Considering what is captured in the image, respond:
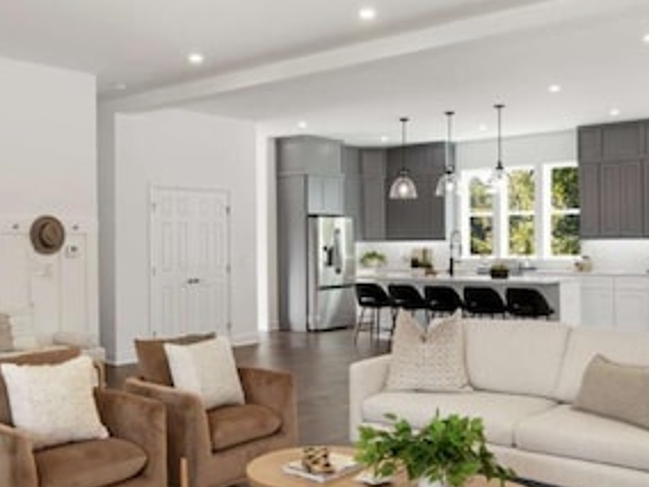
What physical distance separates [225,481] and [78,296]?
393 centimetres

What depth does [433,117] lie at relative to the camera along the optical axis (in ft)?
32.1

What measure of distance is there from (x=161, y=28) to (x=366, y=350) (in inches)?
198

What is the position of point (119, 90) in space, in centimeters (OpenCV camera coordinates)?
(-223, -167, 807)

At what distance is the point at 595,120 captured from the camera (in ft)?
32.4

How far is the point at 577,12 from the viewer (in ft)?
16.6

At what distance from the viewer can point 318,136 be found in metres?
11.4

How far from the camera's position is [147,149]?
29.2 ft

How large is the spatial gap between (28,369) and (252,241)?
22.1 ft

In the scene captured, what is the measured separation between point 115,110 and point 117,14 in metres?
3.15

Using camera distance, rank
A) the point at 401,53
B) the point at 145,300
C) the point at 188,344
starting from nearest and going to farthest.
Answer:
the point at 188,344, the point at 401,53, the point at 145,300

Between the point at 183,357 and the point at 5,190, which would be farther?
the point at 5,190

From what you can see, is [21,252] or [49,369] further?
[21,252]

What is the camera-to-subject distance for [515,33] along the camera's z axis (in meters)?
5.42

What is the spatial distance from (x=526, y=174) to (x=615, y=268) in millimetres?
1992

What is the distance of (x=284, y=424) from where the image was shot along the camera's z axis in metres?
4.34

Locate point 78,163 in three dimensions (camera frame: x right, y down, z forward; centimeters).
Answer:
(-244, -79, 734)

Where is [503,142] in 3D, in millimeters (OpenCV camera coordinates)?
(2788, -1560, 11447)

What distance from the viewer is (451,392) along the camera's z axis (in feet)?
14.7

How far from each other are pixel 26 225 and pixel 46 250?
12.0 inches

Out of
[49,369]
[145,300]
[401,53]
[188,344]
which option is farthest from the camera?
[145,300]

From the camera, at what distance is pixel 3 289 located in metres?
6.74

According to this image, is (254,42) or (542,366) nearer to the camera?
(542,366)
